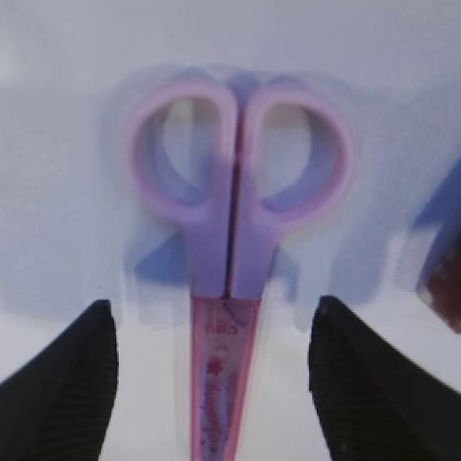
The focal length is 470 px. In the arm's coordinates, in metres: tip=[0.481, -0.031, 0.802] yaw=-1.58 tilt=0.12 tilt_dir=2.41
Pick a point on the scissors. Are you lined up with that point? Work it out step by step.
Scissors: pixel (237, 240)
Where the gripper would land: (211, 308)
Offset right in the image ≈ 0.007 m
Offset up in the image ≈ 0.019 m
Image right, in the arm's axes = (cos(yaw), sin(yaw)) = (cos(-1.58), sin(-1.58)) = (-0.009, -1.000)
Image up, in the arm's axes = (-sin(yaw), cos(yaw)) = (1.000, -0.009)
Move = offset right × image right + offset up × image up = 0.007 × (-0.009, -1.000) + 0.019 × (1.000, -0.009) = (0.019, -0.007) m
New position = tip + move = (0.481, -0.031) + (0.019, -0.007) = (0.500, -0.038) m
Length of the move = √(0.019² + (-0.007)²) = 0.02025 m
Lined up (within 0.02 m)? 0.02025 ≥ 0.02, so no
